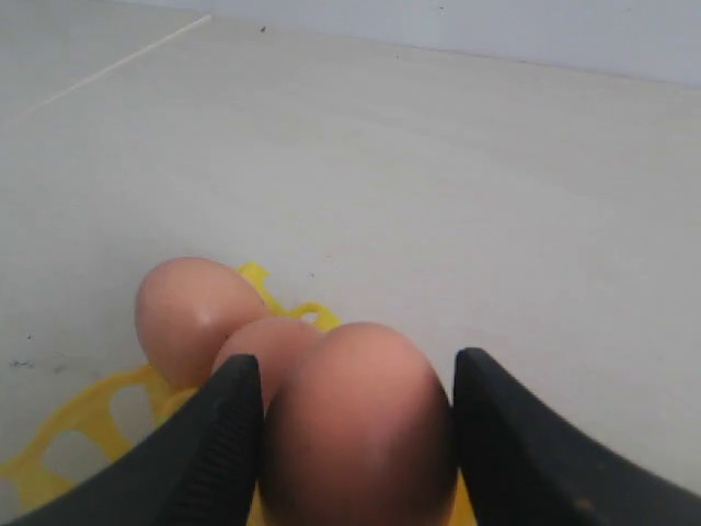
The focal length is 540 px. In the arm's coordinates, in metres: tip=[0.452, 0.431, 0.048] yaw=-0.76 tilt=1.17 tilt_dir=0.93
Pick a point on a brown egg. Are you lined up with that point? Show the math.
Brown egg: at (356, 429)
Going straight down, the gripper lands at: (355, 393)
Error right in the picture: about 0.004 m
Error up in the picture: about -0.016 m
Picture right, in the arm's axes = (cos(yaw), sin(yaw)) = (cos(-0.76), sin(-0.76)) = (0.725, -0.689)
Picture up, in the arm's axes = (-sin(yaw), cos(yaw)) = (0.689, 0.725)
Move = error right * picture right + error up * picture up = 0.004 * (0.725, -0.689) + (-0.016) * (0.689, 0.725) = (-0.008, -0.014) m
Target = tip + move = (0.452, 0.431) + (-0.008, -0.014) = (0.444, 0.417) m
Distance to move = sqrt((-0.008)^2 + (-0.014)^2) = 0.016 m
Lined up (within 0.02 m)? 0.016 < 0.02, so yes
